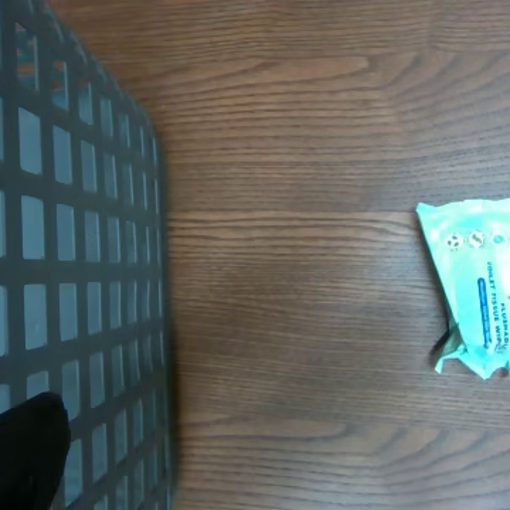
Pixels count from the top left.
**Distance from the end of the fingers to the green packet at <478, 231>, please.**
That's about 266 mm.

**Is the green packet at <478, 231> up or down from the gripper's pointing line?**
It's down.

